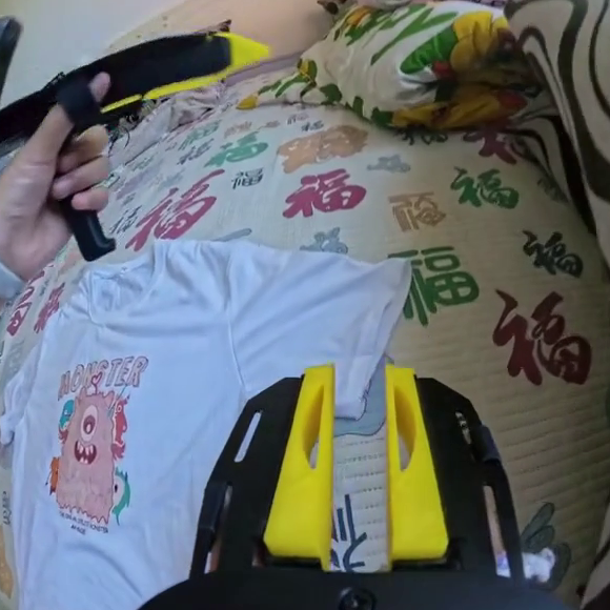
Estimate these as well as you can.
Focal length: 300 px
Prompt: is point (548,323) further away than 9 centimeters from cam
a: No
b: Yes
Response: b

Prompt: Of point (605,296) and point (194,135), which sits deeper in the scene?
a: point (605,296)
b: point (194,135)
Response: b

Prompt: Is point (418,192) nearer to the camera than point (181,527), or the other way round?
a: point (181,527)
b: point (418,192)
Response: a

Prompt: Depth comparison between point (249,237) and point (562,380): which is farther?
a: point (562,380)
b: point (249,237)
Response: b

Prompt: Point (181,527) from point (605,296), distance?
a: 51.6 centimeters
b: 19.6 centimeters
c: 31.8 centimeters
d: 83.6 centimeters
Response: a

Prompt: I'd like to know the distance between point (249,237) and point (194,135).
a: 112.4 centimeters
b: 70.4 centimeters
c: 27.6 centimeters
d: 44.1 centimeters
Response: b

